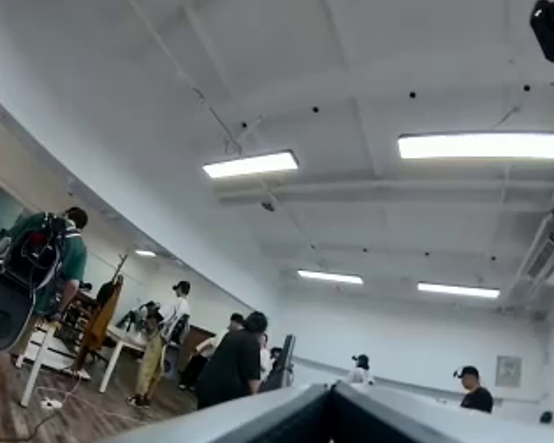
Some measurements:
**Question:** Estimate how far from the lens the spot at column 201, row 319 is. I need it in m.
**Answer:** 5.396

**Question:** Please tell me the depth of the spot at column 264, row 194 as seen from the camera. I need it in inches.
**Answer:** 156.3

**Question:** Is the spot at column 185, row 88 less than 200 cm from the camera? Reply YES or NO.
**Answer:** NO.

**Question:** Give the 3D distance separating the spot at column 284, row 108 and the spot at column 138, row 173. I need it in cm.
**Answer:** 213.3

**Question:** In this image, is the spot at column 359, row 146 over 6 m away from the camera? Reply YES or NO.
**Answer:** NO.

